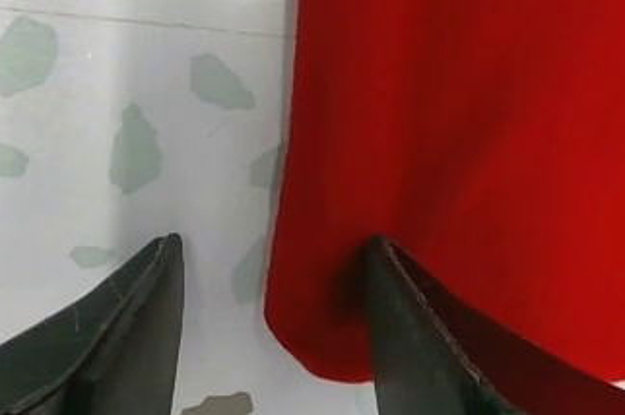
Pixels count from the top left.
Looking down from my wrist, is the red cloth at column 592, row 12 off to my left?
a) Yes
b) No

b

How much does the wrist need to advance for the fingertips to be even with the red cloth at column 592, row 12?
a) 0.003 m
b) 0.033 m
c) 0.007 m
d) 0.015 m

b

